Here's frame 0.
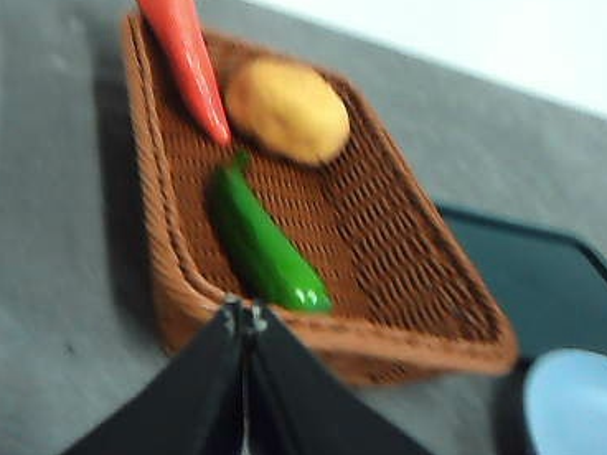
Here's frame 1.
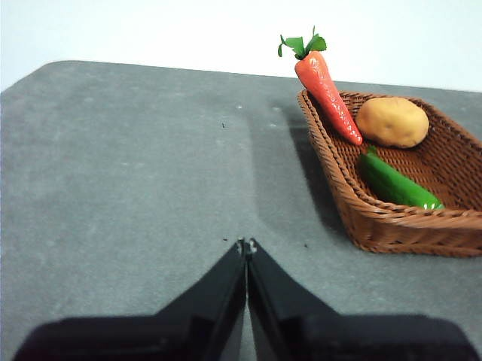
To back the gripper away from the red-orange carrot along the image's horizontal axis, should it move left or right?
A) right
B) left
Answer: B)
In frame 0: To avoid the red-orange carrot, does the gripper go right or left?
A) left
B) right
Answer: B)
